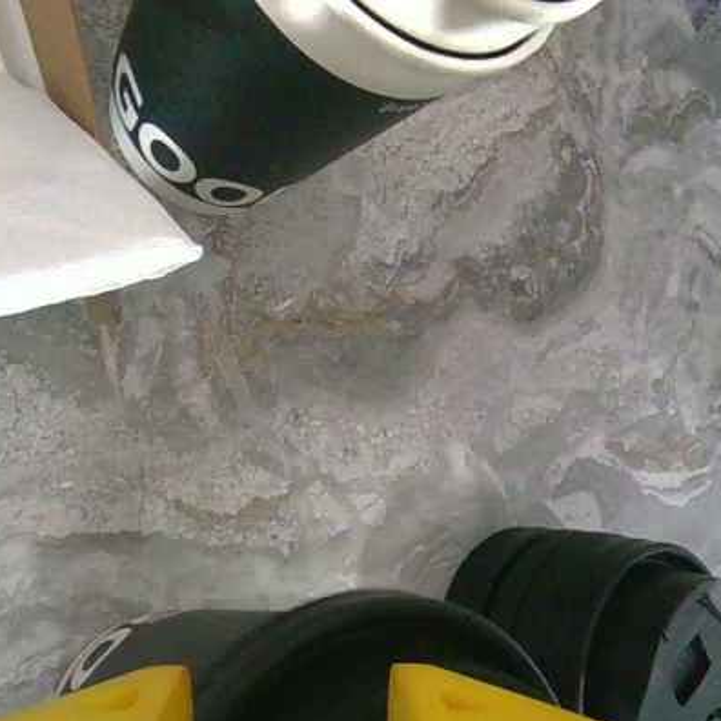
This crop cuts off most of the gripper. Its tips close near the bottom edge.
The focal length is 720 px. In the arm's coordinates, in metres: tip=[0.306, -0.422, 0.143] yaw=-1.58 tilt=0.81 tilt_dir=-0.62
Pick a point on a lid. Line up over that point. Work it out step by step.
Lid: at (317, 701)
Where the gripper would land: (258, 697)
Offset right in the picture ≈ 0.009 m
Offset up in the picture ≈ -0.001 m
Picture right, in the arm's axes = (cos(yaw), sin(yaw)) = (cos(-1.58), sin(-1.58)) = (-0.009, -1.000)
Picture up, in the arm's axes = (-sin(yaw), cos(yaw)) = (1.000, -0.009)
Move = offset right · picture right + offset up · picture up = 0.009 · (-0.009, -1.000) + (-0.001) · (1.000, -0.009) = (-0.001, -0.009) m
Target = tip + move = (0.306, -0.422) + (-0.001, -0.009) = (0.305, -0.431) m
Distance to move = √((-0.001)² + (-0.009)²) = 0.009 m
Lined up to begin with (within 0.02 m)? 0.009 < 0.02, so yes
